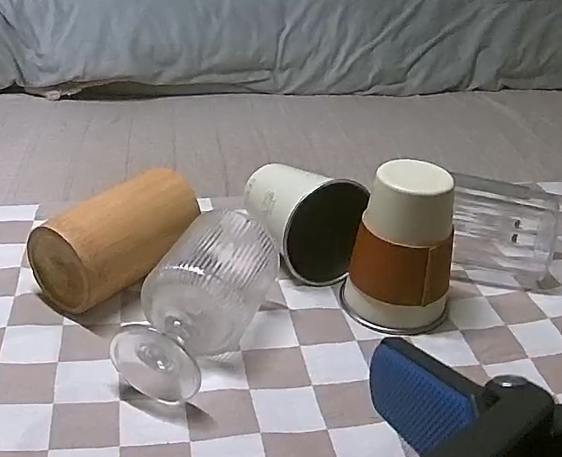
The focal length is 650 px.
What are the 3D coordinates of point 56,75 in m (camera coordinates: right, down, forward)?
(-0.378, -0.261, 1.039)

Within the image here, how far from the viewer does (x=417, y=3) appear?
1.226m

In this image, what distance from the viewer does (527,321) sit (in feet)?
1.556

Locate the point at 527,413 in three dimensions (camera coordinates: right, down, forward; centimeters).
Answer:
(4.0, 2.9, 9.5)

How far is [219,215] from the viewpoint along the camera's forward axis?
447 mm

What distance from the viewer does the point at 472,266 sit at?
0.519 m

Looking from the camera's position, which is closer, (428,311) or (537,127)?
(428,311)

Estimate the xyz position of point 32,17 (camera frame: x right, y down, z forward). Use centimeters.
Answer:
(-41.9, -36.3, 101.6)

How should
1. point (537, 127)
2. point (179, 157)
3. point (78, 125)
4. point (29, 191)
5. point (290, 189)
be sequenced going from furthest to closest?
point (537, 127), point (78, 125), point (179, 157), point (29, 191), point (290, 189)

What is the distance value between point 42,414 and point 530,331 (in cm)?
34.8

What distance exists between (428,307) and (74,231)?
0.826 feet

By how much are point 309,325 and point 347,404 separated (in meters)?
0.082

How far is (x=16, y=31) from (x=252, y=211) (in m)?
0.702

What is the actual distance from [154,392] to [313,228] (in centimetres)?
17.7

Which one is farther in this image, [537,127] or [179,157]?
[537,127]

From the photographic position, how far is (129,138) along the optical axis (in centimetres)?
94.0

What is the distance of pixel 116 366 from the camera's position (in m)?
0.389

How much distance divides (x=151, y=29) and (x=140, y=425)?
2.783ft

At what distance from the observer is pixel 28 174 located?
79.4 cm

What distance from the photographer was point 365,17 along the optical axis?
46.30 inches

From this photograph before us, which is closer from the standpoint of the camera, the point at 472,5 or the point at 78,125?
the point at 78,125

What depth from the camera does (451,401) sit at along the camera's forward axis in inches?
4.66

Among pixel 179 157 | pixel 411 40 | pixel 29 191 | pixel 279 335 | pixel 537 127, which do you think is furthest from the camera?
pixel 411 40
